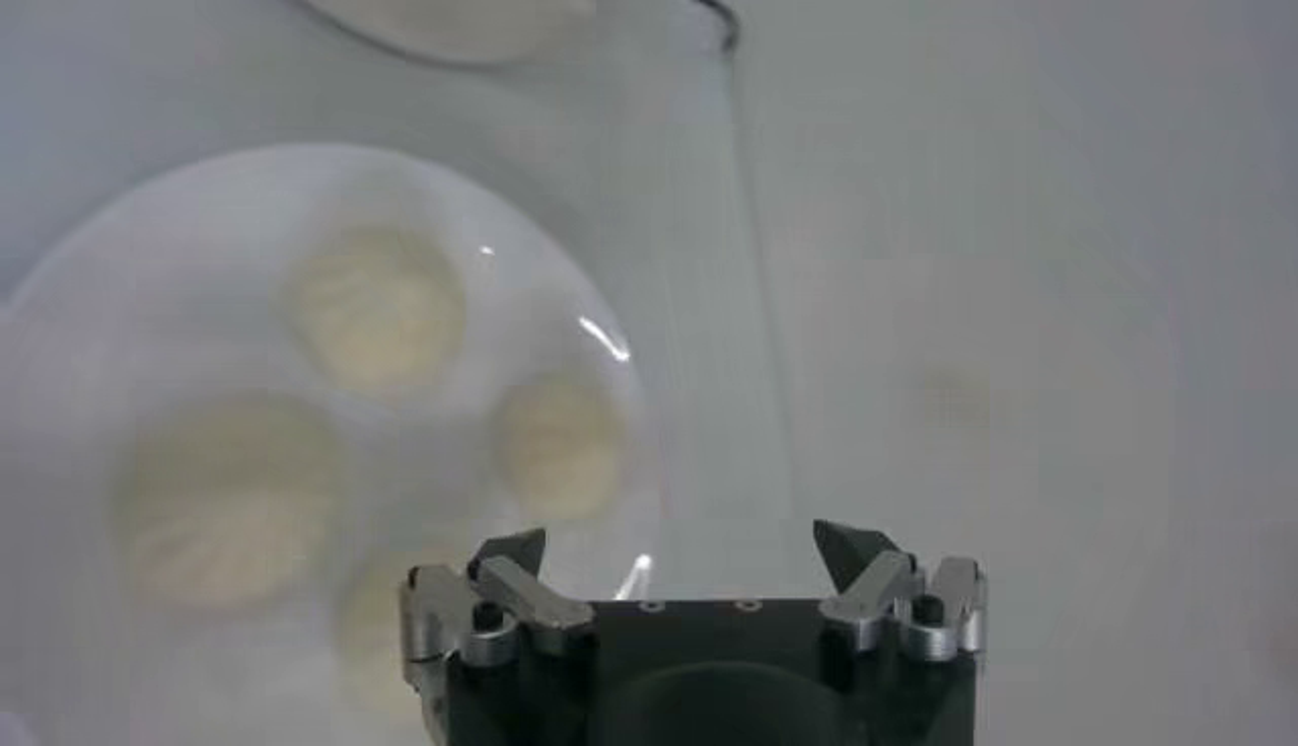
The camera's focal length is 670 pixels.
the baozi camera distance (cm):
33.7
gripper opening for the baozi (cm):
8.7
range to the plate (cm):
25.3
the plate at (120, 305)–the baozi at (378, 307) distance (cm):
10.6
